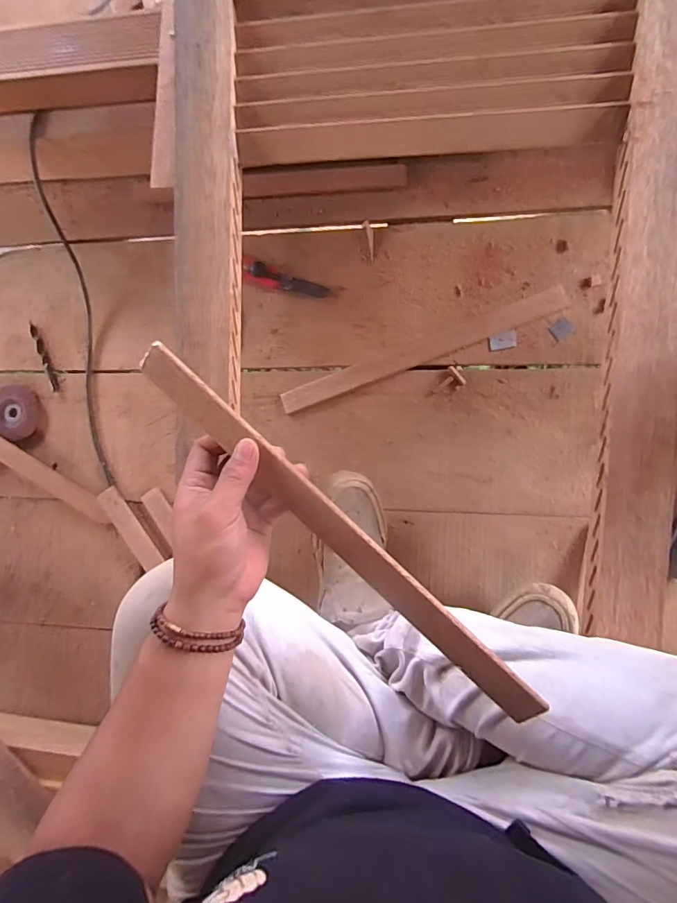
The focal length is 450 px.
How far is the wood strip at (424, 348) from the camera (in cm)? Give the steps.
Endpoints: (282, 408), (566, 297)
Actual size ≈ 41.0 cm
Size in the image = sqrt((566 - 282)^2 + (408 - 297)^2) = 305 px
Depth = focal length * actual size / size in the image = 450 * 41.0 / 305 = 60.5 cm
